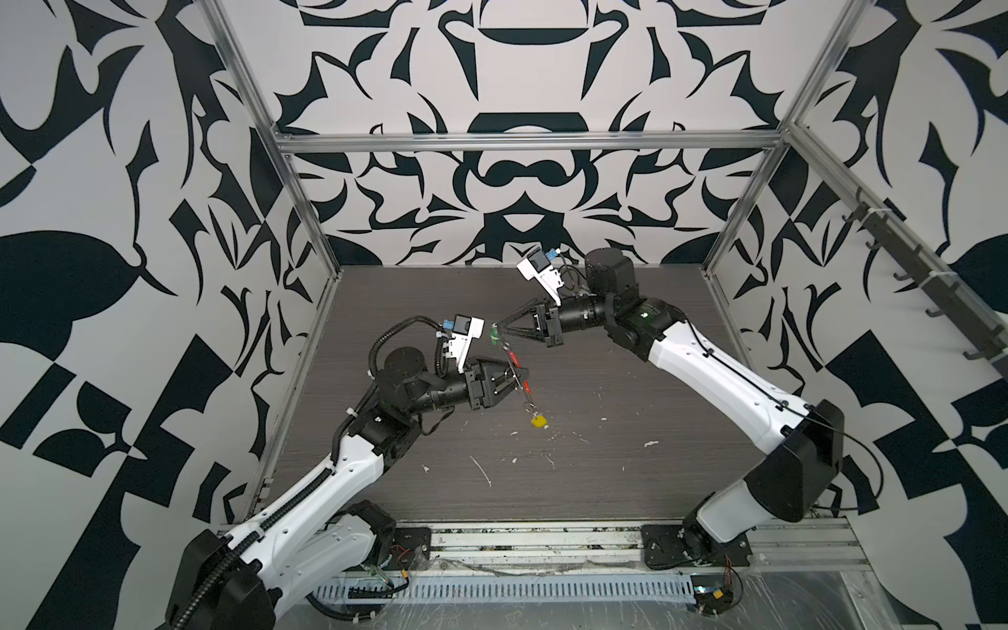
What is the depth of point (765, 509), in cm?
48.6
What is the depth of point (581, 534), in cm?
77.5
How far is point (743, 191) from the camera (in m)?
1.075
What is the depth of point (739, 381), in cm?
47.9
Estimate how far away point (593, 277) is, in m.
0.589
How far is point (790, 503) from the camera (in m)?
0.446
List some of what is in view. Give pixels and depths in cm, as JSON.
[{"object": "white slotted cable duct", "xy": [666, 584], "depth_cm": 71.8}]
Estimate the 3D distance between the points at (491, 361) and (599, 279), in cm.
23.3
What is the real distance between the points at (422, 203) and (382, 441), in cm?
73.6
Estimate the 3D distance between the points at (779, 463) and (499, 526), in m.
0.533
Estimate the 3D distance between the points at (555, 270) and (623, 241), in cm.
66.1
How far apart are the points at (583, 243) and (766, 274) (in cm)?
48.9
